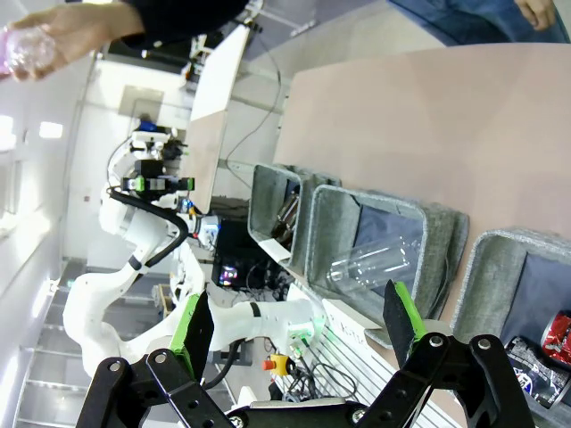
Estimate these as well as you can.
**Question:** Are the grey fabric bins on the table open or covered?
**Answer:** The grey fabric bins are open at the top.

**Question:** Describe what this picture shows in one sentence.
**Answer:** A gripper with black and green fingers is over a table with grey fabric bins holding items such as clear plastic bottles and cans, with a white robot arm to the side and a person's hand holding something clear at the top.

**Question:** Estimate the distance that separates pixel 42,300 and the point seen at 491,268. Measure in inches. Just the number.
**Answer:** 170.3

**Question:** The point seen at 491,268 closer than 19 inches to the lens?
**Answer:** Yes.

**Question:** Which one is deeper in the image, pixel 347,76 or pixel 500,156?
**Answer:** pixel 347,76

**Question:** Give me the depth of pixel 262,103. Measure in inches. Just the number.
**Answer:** 99.0

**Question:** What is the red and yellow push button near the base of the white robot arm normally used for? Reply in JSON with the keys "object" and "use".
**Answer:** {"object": "emergency stop button", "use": "stopping the robot quickly in an emergency"}

